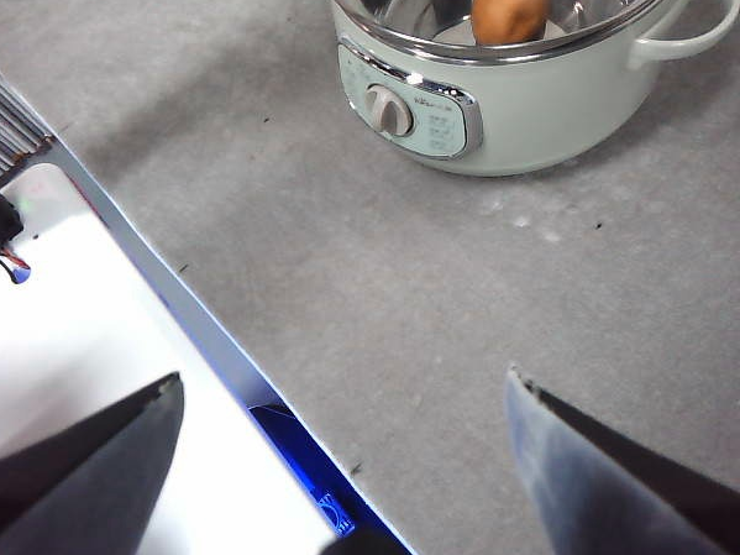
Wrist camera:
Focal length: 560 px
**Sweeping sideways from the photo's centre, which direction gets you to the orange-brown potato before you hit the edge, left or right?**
Right

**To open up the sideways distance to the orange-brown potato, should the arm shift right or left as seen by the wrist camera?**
Left

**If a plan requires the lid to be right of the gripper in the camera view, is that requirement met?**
Yes

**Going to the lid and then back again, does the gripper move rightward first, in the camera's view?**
Yes

